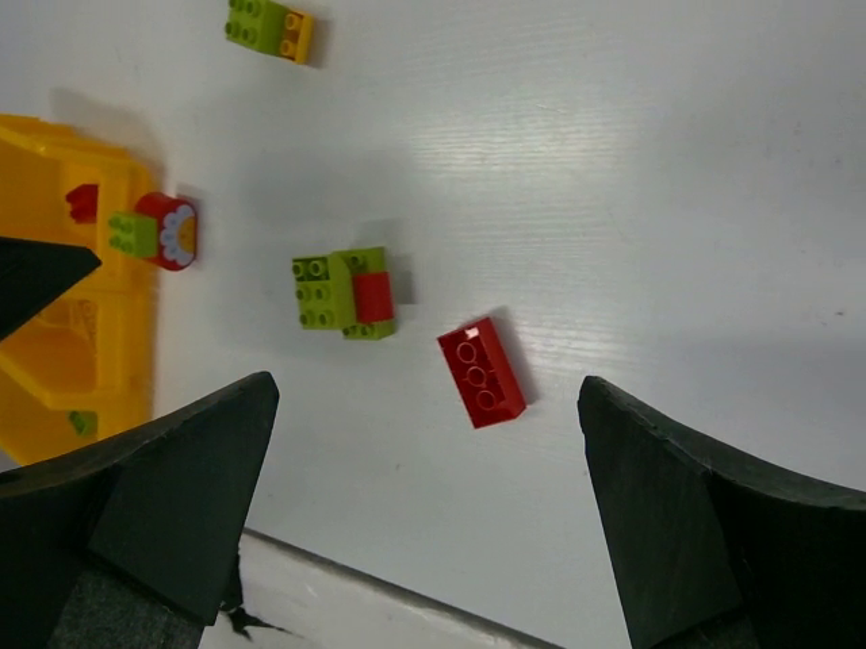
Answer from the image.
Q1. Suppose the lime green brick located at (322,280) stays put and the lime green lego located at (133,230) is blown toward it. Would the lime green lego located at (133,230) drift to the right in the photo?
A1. Yes

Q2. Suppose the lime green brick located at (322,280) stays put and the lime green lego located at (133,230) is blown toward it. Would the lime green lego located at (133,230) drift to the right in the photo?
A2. Yes

